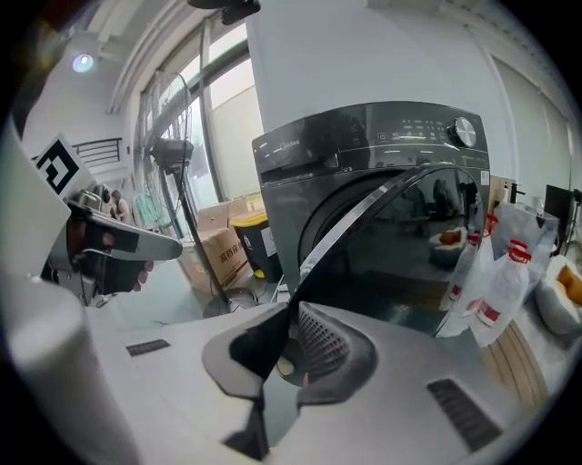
In this picture, how far from the camera is the spot at pixel x=250, y=113?
=> 1173 mm
Distance from camera: which is greater, the spot at pixel x=412, y=161 or the spot at pixel x=180, y=223?
=> The spot at pixel x=180, y=223
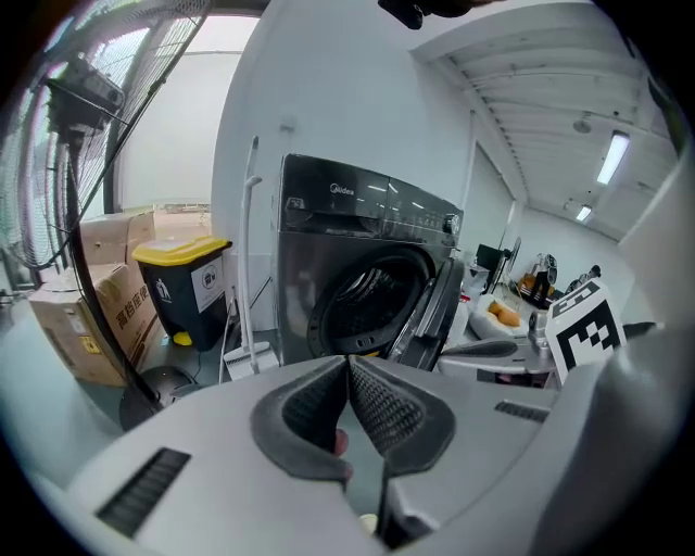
In this picture, how far from the camera is the spot at pixel x=279, y=193?
=> 259 mm
Distance from camera: which is greater, the spot at pixel x=299, y=197 or the spot at pixel x=265, y=234?
=> The spot at pixel x=265, y=234
